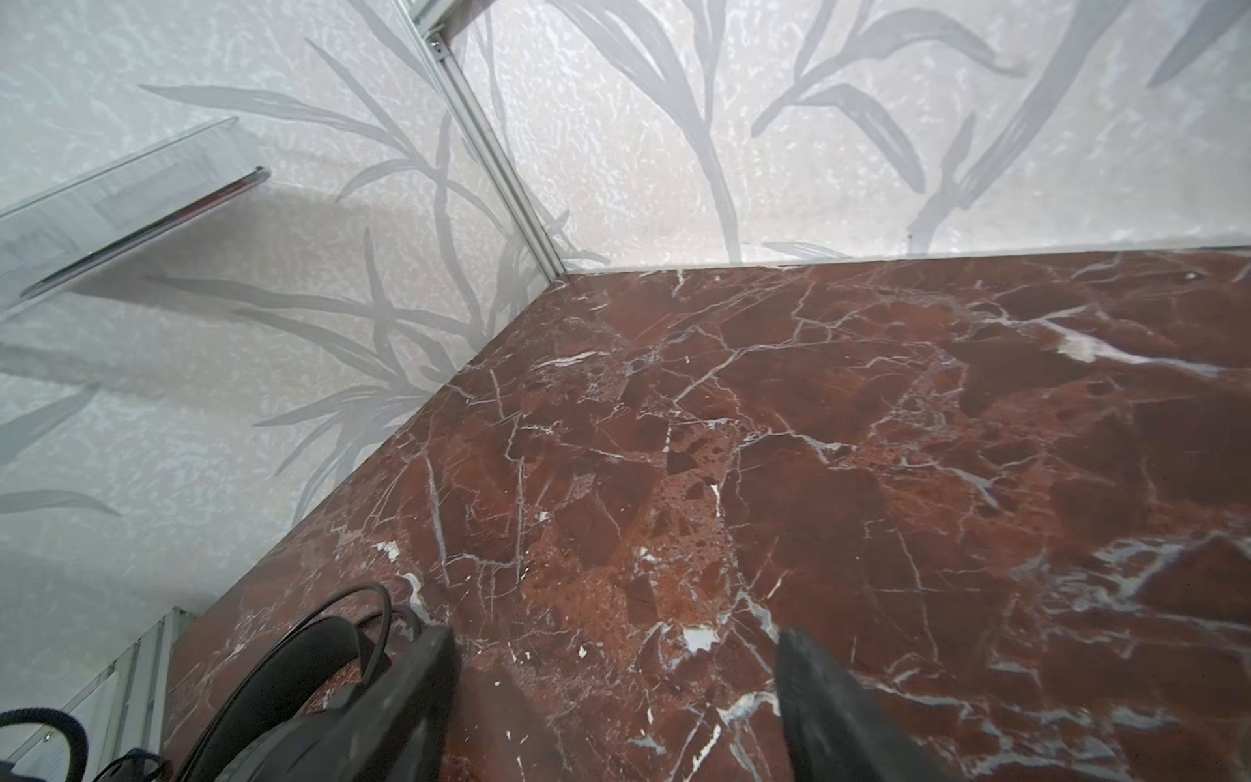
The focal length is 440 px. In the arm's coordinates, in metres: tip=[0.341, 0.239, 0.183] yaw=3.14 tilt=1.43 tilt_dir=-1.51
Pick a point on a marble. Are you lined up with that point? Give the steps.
Marble: at (927, 460)
Spot straight below the gripper: below the image
Error right in the image: about 0.143 m
Error up in the image: about 0.149 m
Image right, in the arm's axes = (cos(yaw), sin(yaw)) = (cos(3.14), sin(3.14)) = (-1.000, 0.002)
Image up, in the arm's axes = (-sin(yaw), cos(yaw)) = (-0.002, -1.000)
Move = error right * image right + error up * image up = 0.143 * (-1.000, 0.002) + 0.149 * (-0.002, -1.000) = (-0.143, -0.149) m
Goal = tip + move = (0.341, 0.239) + (-0.143, -0.149) = (0.198, 0.090) m
Distance to move = sqrt((-0.143)^2 + (-0.149)^2) = 0.207 m
Lined up (within 0.02 m)? 0.207 >= 0.02, so no
